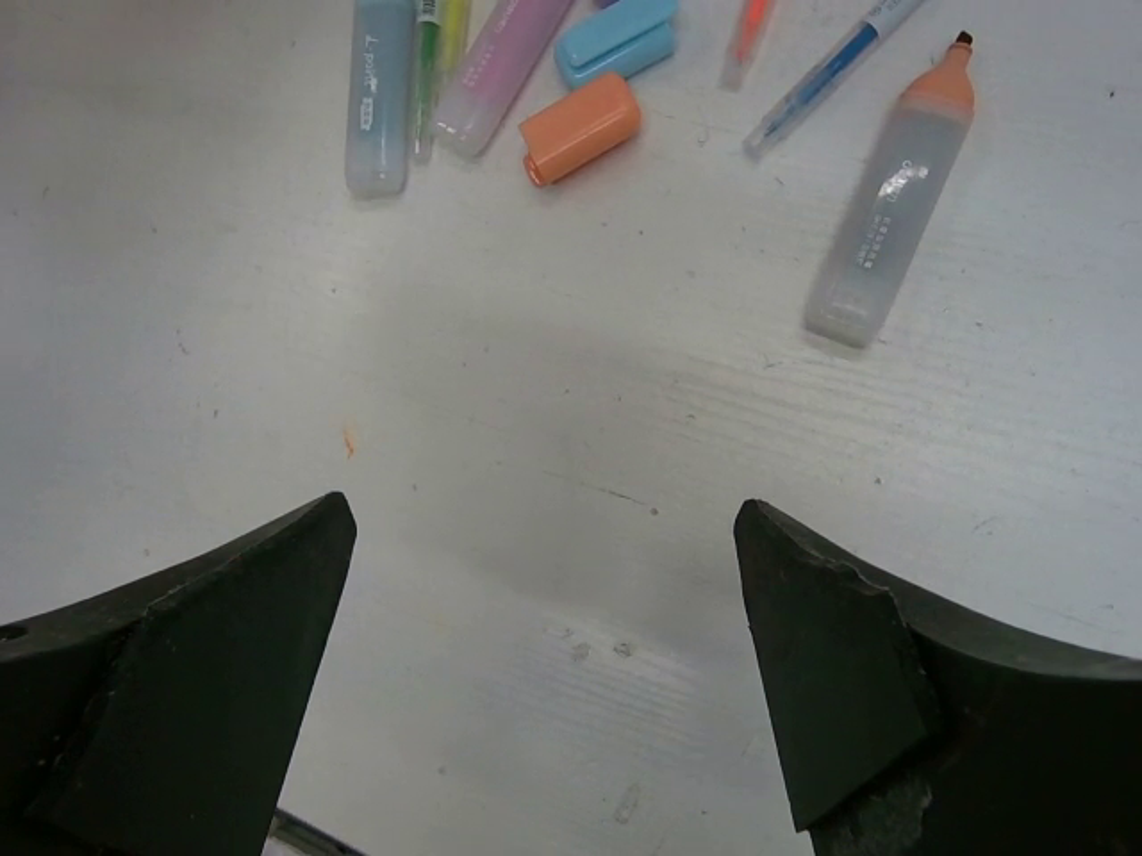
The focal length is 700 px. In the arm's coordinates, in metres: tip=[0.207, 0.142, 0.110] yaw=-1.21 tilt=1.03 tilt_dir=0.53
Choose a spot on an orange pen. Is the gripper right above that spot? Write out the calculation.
Orange pen: pixel (743, 45)
Going straight down, the gripper lands at: (626, 519)
Gap right in the image ≈ 0.043 m
Gap up in the image ≈ 0.164 m
Image right, in the arm's axes = (cos(yaw), sin(yaw)) = (cos(-1.21), sin(-1.21)) = (0.353, -0.936)
Image up, in the arm's axes = (-sin(yaw), cos(yaw)) = (0.936, 0.353)
Move = gap right × image right + gap up × image up = 0.043 × (0.353, -0.936) + 0.164 × (0.936, 0.353) = (0.169, 0.018) m
New position = tip + move = (0.207, 0.142) + (0.169, 0.018) = (0.376, 0.160) m
Distance to move = √(0.169² + 0.018²) = 0.170 m
Lined up (within 0.02 m)? 0.170 ≥ 0.02, so no
